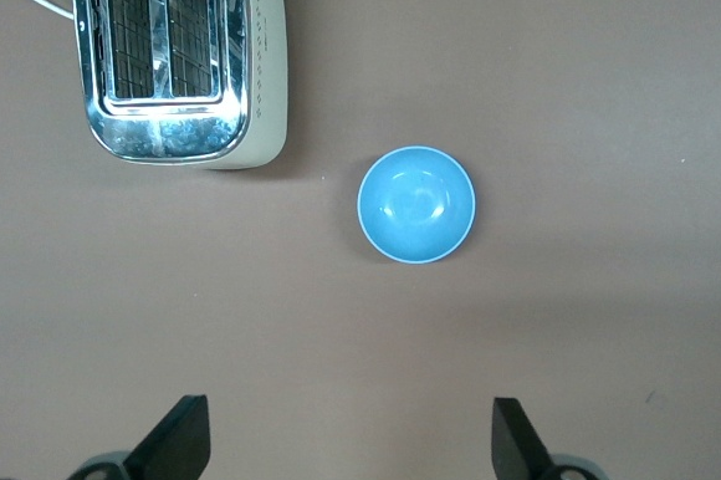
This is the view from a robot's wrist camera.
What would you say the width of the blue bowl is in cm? 14.0 cm.
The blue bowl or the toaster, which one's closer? The toaster.
